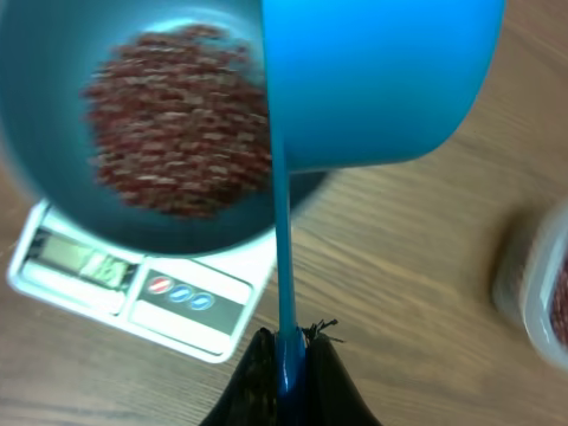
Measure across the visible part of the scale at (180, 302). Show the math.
Actual size ≈ 15.4 cm
Edges: (27, 220), (257, 302)
Size in the image = √((257 - 27)² + (302 - 220)²) = 244 px
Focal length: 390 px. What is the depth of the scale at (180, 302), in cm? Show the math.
Distance = focal length × actual size / size in the image = 390 × 15.4 / 244 = 24.6 cm
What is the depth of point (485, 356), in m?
0.306
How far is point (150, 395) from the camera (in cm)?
26.7
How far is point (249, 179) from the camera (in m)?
0.225
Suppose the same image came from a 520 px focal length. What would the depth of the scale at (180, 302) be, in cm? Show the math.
Distance = focal length × actual size / size in the image = 520 × 15.4 / 244 = 32.8 cm
